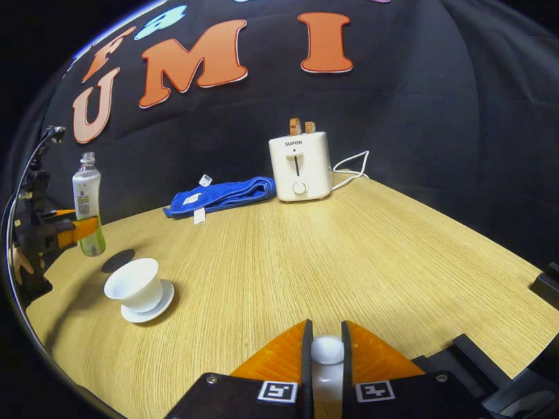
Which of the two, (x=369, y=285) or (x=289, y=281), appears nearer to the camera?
(x=369, y=285)

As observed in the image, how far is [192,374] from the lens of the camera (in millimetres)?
129

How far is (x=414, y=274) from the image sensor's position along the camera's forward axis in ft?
0.670

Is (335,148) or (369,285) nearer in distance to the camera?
(369,285)

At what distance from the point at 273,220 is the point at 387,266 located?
10.37 inches

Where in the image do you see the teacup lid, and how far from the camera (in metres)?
[327,352], 0.098 metres

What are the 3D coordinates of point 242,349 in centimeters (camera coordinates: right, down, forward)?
(-4.0, 13.7, 15.7)

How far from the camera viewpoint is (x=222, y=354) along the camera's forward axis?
15.3 cm

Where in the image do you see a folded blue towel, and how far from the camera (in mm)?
(221,195), 599 mm

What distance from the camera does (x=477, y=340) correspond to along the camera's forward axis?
9.3 cm

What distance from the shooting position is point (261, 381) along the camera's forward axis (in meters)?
0.064

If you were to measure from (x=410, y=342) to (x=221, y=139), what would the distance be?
74.6 centimetres

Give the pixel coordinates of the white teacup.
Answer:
[133,287]

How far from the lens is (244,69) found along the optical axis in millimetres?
581

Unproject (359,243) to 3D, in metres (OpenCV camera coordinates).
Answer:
(0.114, 0.054, 0.300)

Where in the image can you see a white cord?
[350, 166]

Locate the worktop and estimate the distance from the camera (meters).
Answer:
(329, 249), 0.299 meters

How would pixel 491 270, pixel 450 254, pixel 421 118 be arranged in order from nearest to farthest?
pixel 491 270
pixel 450 254
pixel 421 118

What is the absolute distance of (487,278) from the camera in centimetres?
15.4

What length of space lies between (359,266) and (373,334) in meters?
0.153

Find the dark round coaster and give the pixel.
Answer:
(119,260)

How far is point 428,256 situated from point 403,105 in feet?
2.356

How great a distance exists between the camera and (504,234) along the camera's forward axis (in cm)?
47.2
